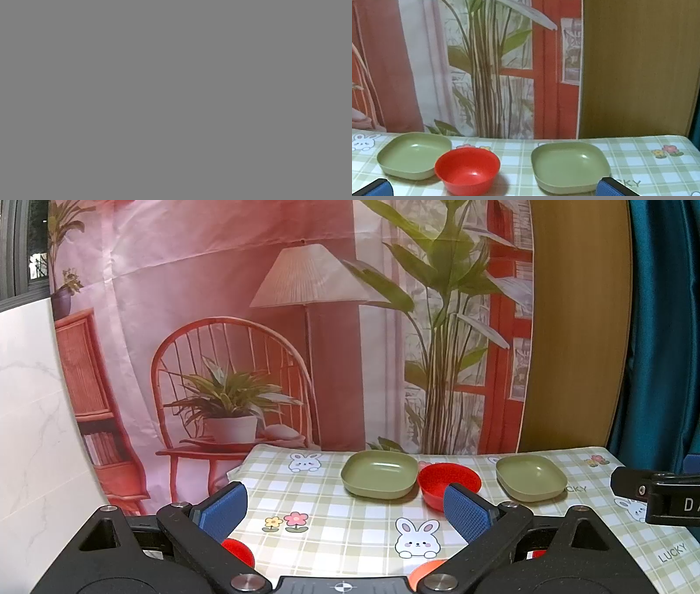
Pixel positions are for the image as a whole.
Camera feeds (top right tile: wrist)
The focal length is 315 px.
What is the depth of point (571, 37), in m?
0.654
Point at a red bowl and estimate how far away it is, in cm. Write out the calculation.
Location: (467, 170)
Edge pixels: (434, 165), (495, 177)
Size in the image = √((495 - 434)² + (177 - 165)²) = 62 px
Actual size ≈ 11.4 cm
Depth = focal length · actual size / size in the image = 315 · 11.4 / 62 = 57.9 cm
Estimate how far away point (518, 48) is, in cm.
67.7
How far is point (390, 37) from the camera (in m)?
0.682
